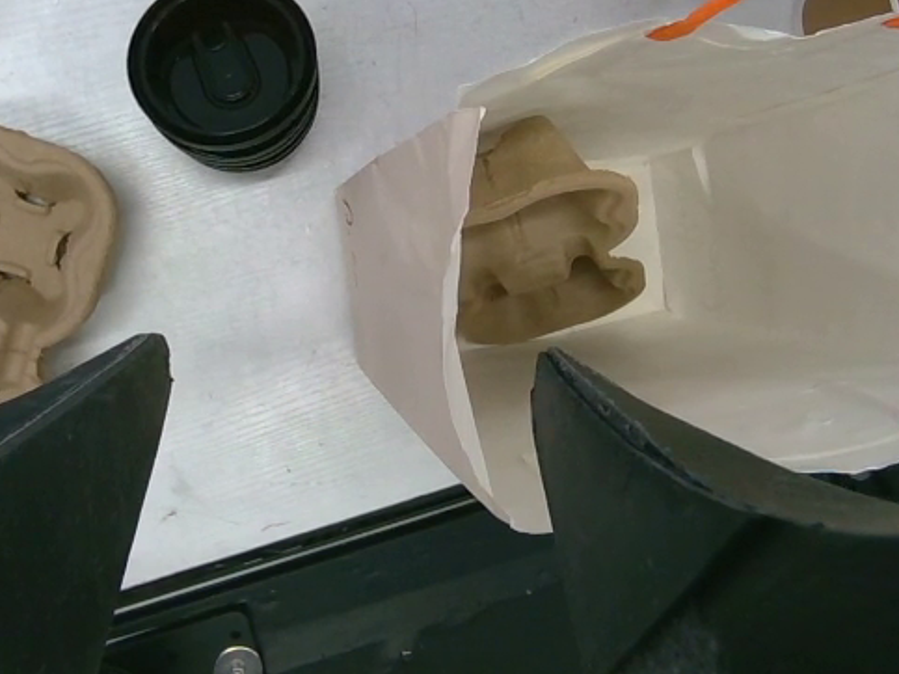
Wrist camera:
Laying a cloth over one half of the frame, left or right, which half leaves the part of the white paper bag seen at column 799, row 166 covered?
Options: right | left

right

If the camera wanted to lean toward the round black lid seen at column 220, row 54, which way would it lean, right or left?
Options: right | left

left

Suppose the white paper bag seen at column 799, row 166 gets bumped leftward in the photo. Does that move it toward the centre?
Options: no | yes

yes

